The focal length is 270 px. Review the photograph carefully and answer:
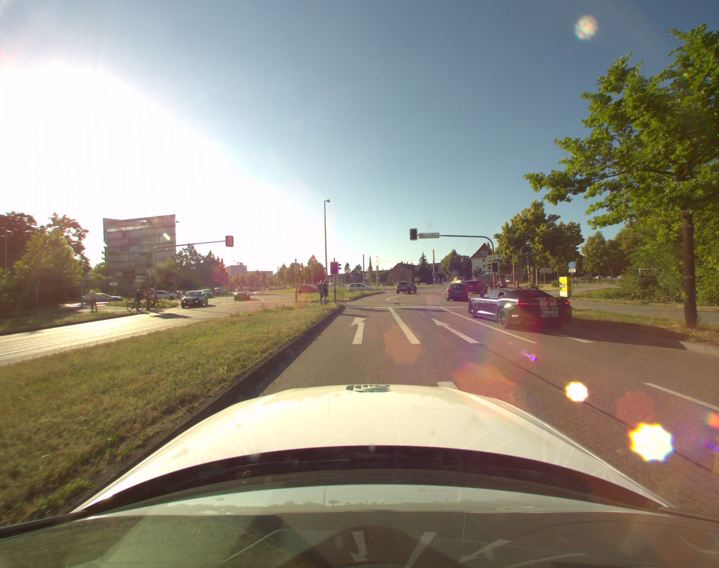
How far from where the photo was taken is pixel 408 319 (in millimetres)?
11022

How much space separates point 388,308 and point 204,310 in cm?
1372

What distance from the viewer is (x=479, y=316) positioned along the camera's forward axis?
11.2 m

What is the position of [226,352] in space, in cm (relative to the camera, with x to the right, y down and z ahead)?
(-271, 135, 528)

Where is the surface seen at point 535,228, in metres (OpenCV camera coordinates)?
(18.96, -5.87, 29.79)

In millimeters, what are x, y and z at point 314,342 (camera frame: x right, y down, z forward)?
(-1288, 1521, 6860)

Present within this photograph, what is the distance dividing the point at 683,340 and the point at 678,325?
177cm

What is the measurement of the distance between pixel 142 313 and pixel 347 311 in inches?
680

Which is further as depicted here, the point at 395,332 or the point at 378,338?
the point at 395,332

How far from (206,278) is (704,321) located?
263ft

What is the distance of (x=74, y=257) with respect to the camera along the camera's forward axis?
1103 inches

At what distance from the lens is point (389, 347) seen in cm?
644

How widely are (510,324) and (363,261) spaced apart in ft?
204

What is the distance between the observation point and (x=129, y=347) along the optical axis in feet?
19.7

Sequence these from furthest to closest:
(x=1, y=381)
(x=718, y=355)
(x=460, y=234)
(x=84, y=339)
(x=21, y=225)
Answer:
(x=21, y=225) → (x=460, y=234) → (x=84, y=339) → (x=718, y=355) → (x=1, y=381)

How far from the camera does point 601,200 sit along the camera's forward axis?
9343 mm

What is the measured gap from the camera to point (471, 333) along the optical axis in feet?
26.4

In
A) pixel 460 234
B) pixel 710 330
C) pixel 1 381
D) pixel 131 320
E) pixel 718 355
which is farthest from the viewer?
pixel 460 234

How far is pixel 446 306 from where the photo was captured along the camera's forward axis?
55.9 ft

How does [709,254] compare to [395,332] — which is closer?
[395,332]

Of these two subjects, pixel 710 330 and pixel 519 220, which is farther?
pixel 519 220

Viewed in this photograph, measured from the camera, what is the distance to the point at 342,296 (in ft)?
81.6

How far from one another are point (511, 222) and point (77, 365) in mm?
38601
